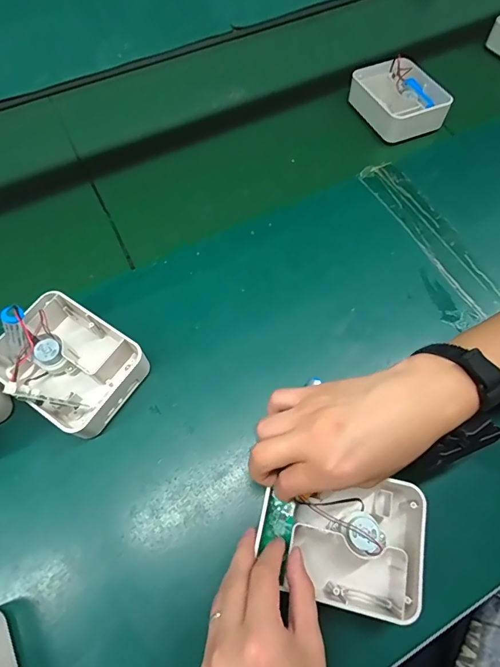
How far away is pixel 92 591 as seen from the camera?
1.069 feet

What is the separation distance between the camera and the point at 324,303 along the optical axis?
439 millimetres

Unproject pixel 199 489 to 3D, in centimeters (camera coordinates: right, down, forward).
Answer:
(-4.7, 14.5, 36.1)

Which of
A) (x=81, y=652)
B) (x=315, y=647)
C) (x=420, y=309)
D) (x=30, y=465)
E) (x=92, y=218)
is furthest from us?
(x=92, y=218)

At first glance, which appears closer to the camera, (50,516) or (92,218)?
(50,516)

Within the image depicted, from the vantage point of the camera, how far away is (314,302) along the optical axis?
0.439m

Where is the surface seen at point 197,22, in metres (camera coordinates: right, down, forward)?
(-0.094, -0.551, 0.688)

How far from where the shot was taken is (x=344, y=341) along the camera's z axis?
0.427 metres

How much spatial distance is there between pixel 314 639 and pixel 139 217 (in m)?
0.474

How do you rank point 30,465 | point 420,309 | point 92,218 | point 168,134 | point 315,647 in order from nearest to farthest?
point 315,647
point 30,465
point 420,309
point 92,218
point 168,134

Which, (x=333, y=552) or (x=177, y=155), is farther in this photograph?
(x=177, y=155)

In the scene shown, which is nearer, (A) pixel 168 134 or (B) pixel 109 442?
(B) pixel 109 442

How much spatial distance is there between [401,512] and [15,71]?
2.825 ft

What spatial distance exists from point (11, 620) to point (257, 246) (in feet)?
1.391

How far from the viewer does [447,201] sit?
49.5cm

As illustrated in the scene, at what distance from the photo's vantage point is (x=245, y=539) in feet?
1.025

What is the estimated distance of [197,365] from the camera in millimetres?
402

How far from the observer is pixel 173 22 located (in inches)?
26.91

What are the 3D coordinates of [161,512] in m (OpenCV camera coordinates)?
(-0.080, 0.161, 0.352)

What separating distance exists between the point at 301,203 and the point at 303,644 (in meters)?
0.452

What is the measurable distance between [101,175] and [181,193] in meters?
0.118

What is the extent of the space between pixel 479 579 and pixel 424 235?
0.361m

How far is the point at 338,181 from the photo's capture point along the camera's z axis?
0.518 meters
